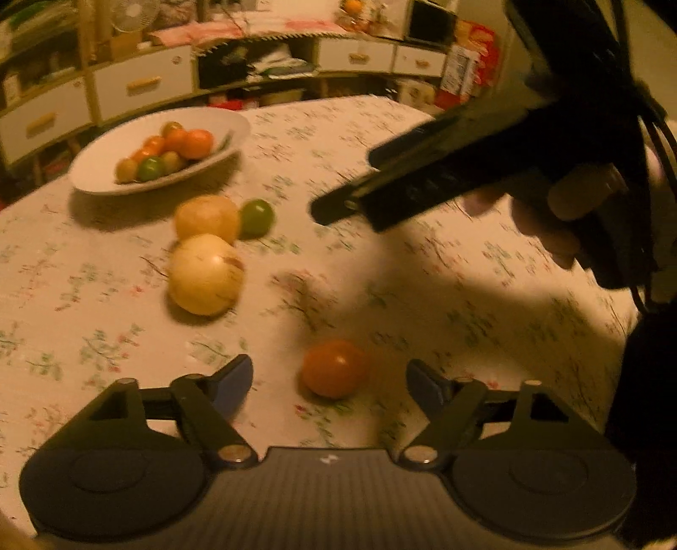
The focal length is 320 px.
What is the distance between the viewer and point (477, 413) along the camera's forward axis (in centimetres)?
7.8

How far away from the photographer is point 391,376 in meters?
0.176

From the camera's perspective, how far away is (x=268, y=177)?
0.301m

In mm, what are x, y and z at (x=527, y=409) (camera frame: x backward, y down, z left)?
(-68, 32, -54)

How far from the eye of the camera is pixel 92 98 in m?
0.678

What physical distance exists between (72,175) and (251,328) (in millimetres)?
257

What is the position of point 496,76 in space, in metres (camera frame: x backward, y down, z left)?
(-1.564, -1.464, -1.159)

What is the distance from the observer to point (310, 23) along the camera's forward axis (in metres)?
1.002

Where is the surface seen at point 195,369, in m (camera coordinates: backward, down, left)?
(-0.167, 0.047, 0.077)

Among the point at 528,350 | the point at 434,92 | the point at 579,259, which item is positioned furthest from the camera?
the point at 434,92

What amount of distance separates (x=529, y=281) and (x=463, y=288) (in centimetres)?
7.3

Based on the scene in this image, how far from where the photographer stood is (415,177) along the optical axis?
0.118m

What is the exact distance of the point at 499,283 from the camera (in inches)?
8.98

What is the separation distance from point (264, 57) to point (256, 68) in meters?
0.080

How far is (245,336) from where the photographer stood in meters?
0.187

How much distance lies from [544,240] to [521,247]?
128 mm

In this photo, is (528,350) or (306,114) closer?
(528,350)

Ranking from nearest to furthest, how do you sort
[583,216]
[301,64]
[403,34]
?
[583,216]
[301,64]
[403,34]

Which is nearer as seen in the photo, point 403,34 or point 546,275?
point 546,275

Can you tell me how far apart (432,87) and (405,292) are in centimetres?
191.3

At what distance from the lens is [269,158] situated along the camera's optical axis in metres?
0.328

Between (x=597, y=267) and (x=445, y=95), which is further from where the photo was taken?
(x=445, y=95)

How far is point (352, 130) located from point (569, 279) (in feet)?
1.113
